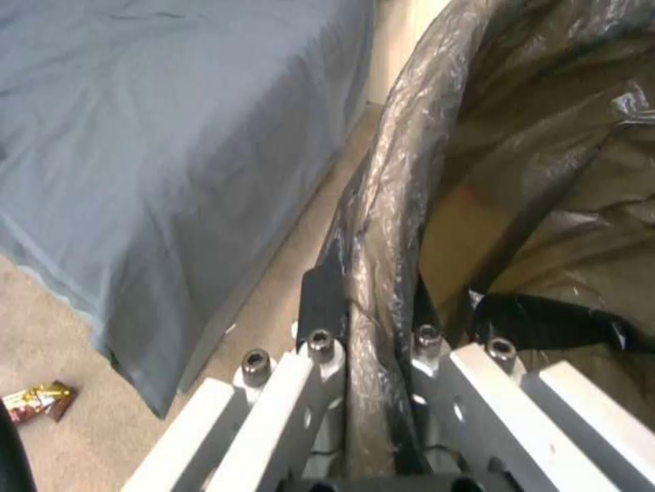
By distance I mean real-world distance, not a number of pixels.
| line length the spot at column 102, row 304 to the spot at column 293, row 237 | 17.1 in |
| the spot at column 393, row 65 z distance from camera | 36.4 in |
| camera range to the spot at column 102, row 304 | 13.8 in |
| the spot at column 293, row 237 distance to camera | 29.5 in |
| the spot at column 227, row 356 distance from the spot at column 393, row 65 | 28.2 in |
